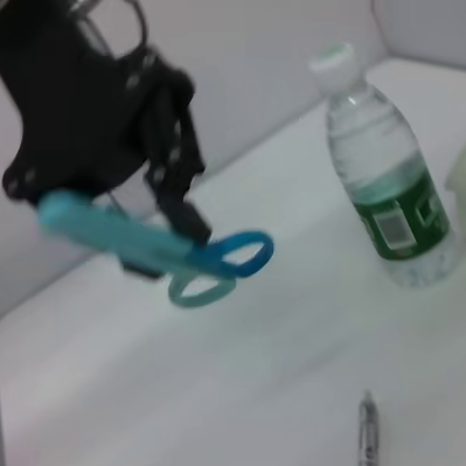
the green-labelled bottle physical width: 5.9 cm
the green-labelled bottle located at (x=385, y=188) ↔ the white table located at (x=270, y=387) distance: 16.8 cm
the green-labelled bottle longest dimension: 18.3 cm
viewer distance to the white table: 52.2 cm
